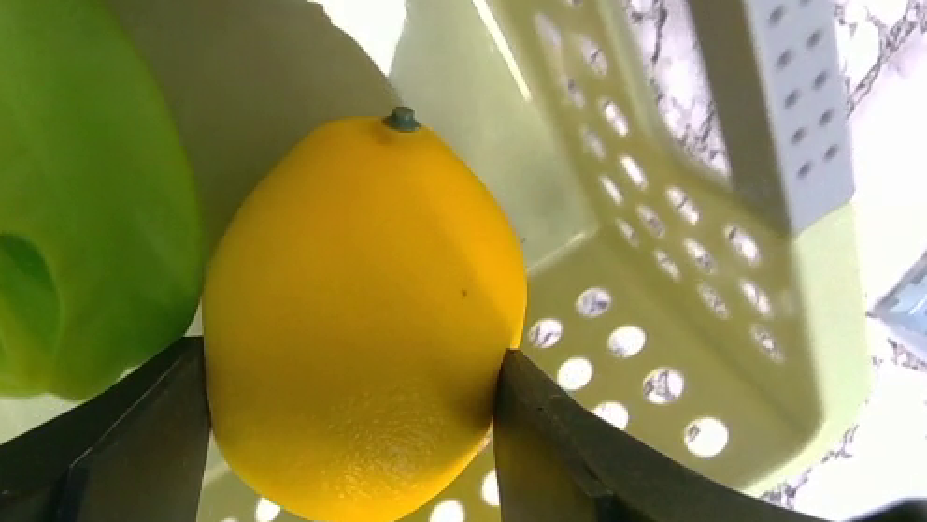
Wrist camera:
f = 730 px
In reality, the yellow lemon is 3 inches wide.
Comparing how far the yellow lemon and the green basket are from the camera, the nearer is the yellow lemon.
Taking depth into account, the yellow lemon at pixel (359,307) and the green basket at pixel (720,294) are 3 inches apart.
